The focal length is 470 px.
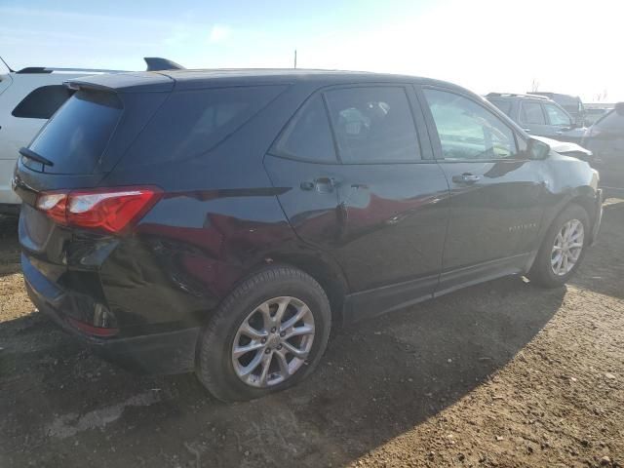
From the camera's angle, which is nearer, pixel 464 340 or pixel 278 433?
pixel 278 433

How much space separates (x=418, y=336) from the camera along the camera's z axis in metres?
3.43

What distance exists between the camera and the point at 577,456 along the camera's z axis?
2.34m

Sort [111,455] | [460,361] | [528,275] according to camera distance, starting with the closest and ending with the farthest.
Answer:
[111,455]
[460,361]
[528,275]

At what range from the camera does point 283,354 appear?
2.67 metres

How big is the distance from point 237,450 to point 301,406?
476mm

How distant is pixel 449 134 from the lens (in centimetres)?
338

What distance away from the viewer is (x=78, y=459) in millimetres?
2209

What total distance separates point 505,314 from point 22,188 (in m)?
3.47

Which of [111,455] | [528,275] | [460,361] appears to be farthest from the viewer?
[528,275]

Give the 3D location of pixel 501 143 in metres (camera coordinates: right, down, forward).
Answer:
(1.49, -0.71, 3.72)

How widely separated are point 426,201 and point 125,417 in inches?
85.6

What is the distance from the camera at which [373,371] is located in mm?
2986

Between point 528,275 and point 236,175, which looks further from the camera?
point 528,275

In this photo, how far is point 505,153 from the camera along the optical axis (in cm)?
372

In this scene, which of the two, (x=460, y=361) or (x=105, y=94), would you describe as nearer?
(x=105, y=94)

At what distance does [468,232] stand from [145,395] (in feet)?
7.83

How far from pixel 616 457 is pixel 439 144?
2.05 m

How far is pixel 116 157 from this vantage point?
213 centimetres

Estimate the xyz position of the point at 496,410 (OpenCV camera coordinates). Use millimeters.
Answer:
(1037, 994, 2656)

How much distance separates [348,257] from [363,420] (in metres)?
0.90

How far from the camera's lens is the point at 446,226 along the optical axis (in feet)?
10.6

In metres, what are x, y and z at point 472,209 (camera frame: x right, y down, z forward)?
(1.14, -0.18, 3.37)
